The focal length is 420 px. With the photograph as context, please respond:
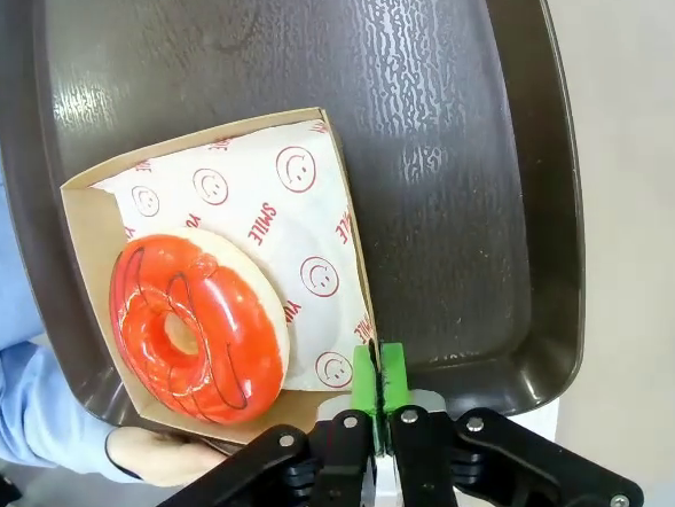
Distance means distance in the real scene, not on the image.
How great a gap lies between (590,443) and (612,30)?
46.8 centimetres

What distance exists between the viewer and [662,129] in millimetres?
313

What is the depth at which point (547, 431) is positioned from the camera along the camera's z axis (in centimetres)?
38.7

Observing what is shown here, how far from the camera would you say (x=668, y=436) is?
388 mm

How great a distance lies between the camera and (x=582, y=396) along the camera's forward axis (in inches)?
15.62

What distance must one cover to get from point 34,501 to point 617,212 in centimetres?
410.5

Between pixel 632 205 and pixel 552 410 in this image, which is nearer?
pixel 632 205

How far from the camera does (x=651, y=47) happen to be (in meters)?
0.293

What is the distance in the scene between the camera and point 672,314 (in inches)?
13.95

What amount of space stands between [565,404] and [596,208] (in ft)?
0.732

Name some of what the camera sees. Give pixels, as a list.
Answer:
- box [251,187]

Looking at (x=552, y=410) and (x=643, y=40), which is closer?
(x=643, y=40)

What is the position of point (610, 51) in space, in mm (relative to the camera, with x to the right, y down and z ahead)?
(263, -195, 306)

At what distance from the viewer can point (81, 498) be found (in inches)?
82.99

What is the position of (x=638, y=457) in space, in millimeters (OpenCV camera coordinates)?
(403, 274, 402)

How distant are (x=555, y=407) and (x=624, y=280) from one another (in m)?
0.153

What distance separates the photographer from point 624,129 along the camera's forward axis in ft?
1.059
